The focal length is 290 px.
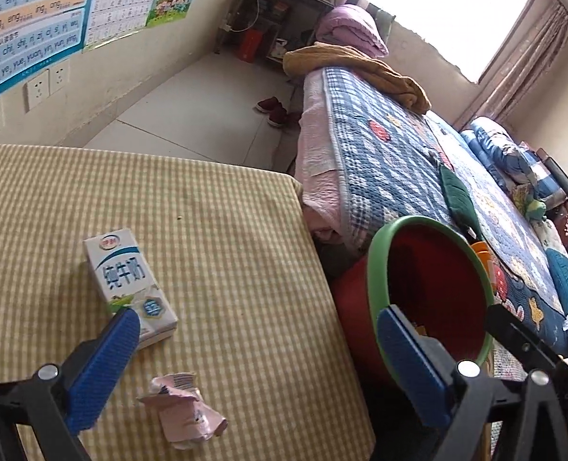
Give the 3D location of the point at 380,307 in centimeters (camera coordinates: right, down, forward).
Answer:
(9.8, 7.7, 27.8)

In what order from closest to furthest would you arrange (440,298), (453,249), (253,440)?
(253,440) → (453,249) → (440,298)

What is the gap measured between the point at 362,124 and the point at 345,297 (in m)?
0.521

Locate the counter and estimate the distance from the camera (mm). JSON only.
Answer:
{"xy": [23, 213], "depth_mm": 239}

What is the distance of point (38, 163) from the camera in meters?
0.283

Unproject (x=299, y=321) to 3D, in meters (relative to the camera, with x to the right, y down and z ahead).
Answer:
(0.019, 0.107, 0.337)

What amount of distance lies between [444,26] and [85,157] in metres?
2.887

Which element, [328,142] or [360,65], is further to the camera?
[360,65]

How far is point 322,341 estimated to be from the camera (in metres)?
0.332

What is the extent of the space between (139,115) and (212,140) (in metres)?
0.359

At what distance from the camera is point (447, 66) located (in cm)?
212.2

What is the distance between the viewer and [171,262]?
306 mm

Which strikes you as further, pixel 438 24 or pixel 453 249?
pixel 438 24

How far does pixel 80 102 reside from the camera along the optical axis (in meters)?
0.737

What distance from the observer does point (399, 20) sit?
1.915m

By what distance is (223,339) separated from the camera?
0.923ft

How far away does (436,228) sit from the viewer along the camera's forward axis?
0.394 m

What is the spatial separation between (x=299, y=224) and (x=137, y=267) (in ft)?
0.822
